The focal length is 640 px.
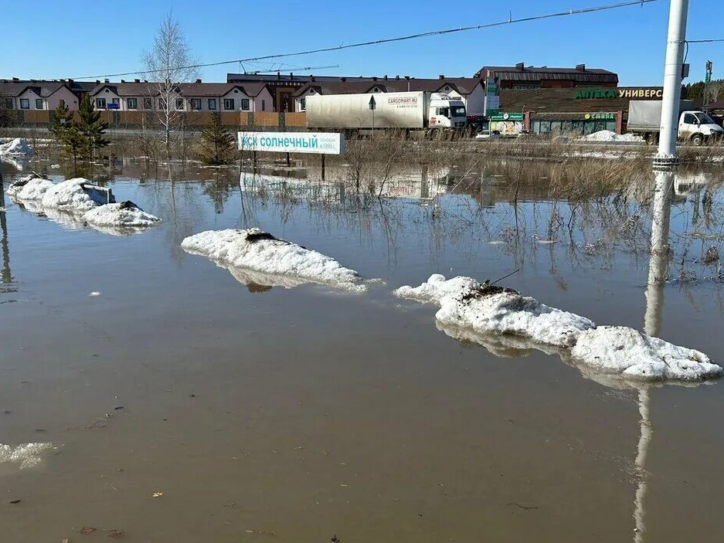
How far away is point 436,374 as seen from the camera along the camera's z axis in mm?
6226

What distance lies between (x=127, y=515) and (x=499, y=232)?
1031 centimetres

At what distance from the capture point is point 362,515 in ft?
13.5

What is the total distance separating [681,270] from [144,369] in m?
8.01

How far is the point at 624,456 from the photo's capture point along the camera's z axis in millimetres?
4744

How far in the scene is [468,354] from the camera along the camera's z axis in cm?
672

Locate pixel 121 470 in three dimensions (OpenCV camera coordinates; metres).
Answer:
(-1.69, 1.40, 4.63)

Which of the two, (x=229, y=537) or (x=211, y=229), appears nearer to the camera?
(x=229, y=537)

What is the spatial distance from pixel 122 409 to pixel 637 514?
4072mm

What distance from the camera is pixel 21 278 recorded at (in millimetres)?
9833

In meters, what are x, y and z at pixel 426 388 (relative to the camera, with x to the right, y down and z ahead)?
(0.60, 1.07, 5.92)

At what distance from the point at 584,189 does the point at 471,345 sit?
39.1ft

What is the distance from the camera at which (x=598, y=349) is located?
6.44m

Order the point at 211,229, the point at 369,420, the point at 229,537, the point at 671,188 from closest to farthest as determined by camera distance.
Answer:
the point at 229,537 < the point at 369,420 < the point at 211,229 < the point at 671,188

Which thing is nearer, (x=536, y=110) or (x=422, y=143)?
(x=422, y=143)

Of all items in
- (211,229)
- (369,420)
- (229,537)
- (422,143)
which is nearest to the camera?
(229,537)

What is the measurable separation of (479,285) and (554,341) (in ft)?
5.11

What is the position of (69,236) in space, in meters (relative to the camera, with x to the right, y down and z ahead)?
(-5.94, -0.71, 13.16)

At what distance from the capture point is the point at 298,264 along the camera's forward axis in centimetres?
1004

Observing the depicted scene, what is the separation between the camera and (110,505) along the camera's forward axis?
4239 millimetres

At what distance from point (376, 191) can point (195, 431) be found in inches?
624

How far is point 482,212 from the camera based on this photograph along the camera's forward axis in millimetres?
16120

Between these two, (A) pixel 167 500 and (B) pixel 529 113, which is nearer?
(A) pixel 167 500
